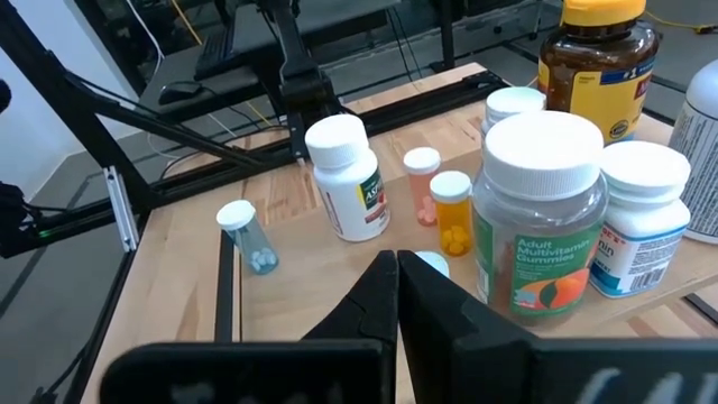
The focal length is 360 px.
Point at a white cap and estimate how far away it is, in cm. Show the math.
Pixel: (334, 138)
Opposite edges: (309, 150), (364, 132)
Size in the image = sqrt((364 - 309)^2 + (150 - 132)^2) = 58 px
Physical size ≈ 4.1 cm
Depth = focal length * physical size / size in the image = 360 * 4.1 / 58 = 25.4 cm
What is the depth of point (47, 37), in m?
2.77
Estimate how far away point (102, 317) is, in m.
0.51
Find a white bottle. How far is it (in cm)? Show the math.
Pixel: (350, 184)
Opposite edges: (332, 116), (363, 239)
Size in the image = sqrt((363 - 332)^2 + (239 - 116)^2) = 127 px
Physical size ≈ 10.0 cm
Depth = focal length * physical size / size in the image = 360 * 10.0 / 127 = 28.3 cm
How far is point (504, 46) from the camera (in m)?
3.12
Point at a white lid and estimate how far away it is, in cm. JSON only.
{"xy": [544, 144], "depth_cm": 15.9}
